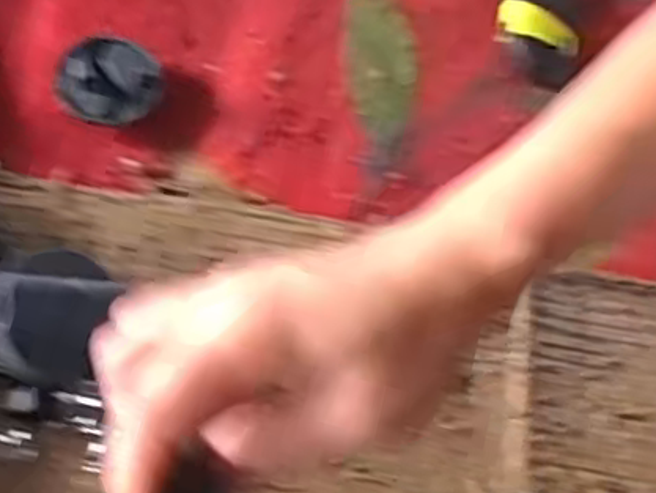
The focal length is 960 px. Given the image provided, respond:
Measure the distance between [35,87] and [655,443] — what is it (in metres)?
0.370

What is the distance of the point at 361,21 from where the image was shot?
57.8 centimetres

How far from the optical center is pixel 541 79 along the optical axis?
22.94 inches

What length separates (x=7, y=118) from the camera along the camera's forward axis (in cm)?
50.9

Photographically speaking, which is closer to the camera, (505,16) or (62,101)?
(62,101)

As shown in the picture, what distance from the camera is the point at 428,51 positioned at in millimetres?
582

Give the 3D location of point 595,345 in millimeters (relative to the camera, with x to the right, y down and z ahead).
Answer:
(134, 50, 517)

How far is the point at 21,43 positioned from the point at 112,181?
4.14 inches

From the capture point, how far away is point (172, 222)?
0.497 meters

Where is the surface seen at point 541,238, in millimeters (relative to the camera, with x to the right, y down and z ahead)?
(62, -2, 297)

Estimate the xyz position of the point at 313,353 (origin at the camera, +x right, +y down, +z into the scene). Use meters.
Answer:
(-0.004, 0.030, 0.270)

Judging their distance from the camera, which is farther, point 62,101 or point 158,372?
point 62,101

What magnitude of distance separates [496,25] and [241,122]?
0.165 meters

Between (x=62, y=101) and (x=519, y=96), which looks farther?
(x=519, y=96)

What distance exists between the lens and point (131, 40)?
543 mm

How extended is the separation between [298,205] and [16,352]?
0.173m

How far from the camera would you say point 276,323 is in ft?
0.885

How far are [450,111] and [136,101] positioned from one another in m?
0.180

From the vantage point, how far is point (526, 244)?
0.295 metres

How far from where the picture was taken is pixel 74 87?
0.509 m

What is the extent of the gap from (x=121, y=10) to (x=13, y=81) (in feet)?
0.255

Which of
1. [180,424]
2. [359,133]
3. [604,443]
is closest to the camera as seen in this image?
[180,424]

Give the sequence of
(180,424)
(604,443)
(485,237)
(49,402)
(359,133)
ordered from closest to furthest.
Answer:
(180,424), (485,237), (49,402), (604,443), (359,133)
